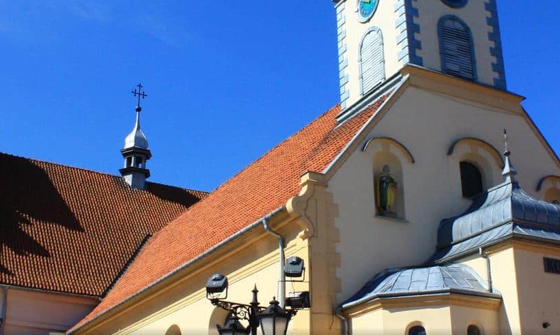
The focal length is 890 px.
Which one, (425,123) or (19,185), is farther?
(19,185)

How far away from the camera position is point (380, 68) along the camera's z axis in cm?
2182

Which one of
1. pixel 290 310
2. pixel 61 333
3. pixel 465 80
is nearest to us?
pixel 290 310

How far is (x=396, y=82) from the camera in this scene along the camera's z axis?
20.7 m

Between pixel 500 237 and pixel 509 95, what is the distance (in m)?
6.24

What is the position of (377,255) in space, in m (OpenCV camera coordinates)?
(1.97, 1.78, 18.07)

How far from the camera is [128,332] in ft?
79.1

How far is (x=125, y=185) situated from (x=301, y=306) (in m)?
20.3

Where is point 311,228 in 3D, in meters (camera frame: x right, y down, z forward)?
(0.60, 1.19, 17.36)

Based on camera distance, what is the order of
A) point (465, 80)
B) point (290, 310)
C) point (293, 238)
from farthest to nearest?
point (465, 80)
point (293, 238)
point (290, 310)

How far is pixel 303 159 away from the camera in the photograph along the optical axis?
21.9 metres

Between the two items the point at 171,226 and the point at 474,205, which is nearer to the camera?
the point at 474,205

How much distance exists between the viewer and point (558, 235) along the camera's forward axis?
17090mm

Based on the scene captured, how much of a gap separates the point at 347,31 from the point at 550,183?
21.7 ft

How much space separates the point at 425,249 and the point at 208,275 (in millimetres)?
5198

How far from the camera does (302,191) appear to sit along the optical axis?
17.7 metres

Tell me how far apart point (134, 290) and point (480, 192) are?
996 cm

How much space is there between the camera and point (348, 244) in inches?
700

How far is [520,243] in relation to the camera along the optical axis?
1642cm

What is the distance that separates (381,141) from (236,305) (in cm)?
624

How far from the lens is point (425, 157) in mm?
19717

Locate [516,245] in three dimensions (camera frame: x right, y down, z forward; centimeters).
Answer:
(433, 144, 1638)
